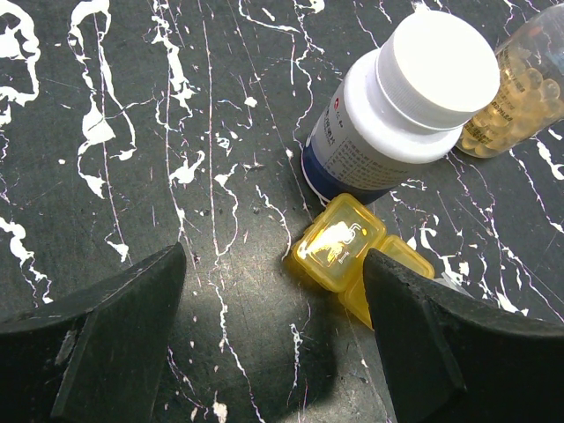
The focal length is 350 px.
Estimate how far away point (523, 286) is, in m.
0.19
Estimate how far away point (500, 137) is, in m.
0.19
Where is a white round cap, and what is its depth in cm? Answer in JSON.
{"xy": [437, 70], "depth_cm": 10.7}
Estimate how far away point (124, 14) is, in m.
0.19
